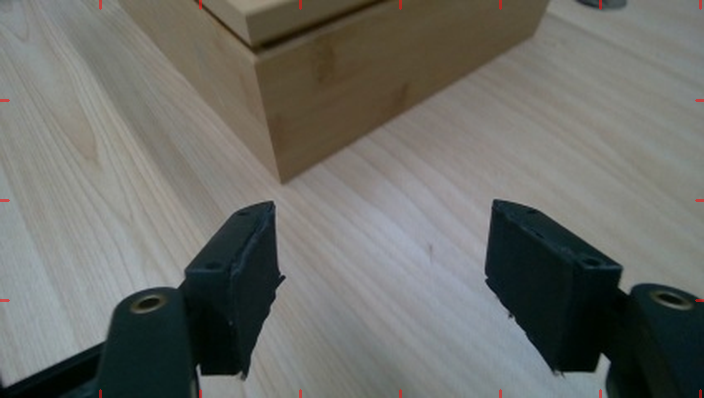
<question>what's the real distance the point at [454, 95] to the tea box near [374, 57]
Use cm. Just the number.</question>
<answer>8.3</answer>
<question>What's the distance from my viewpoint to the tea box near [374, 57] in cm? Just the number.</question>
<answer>17.0</answer>
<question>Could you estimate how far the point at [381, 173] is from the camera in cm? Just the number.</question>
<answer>19.5</answer>
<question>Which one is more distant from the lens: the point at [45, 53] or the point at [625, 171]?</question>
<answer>point at [45, 53]</answer>
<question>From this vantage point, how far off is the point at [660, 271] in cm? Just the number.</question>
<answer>16.5</answer>
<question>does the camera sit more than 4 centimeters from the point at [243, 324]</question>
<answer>yes</answer>
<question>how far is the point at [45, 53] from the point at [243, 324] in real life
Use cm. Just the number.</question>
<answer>28.9</answer>
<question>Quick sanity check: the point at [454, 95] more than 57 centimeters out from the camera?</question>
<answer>no</answer>
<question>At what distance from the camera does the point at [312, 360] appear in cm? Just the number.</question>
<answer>14.1</answer>
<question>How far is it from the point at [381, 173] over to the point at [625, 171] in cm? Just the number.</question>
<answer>13.6</answer>
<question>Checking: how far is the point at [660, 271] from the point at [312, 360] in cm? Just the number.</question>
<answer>16.2</answer>
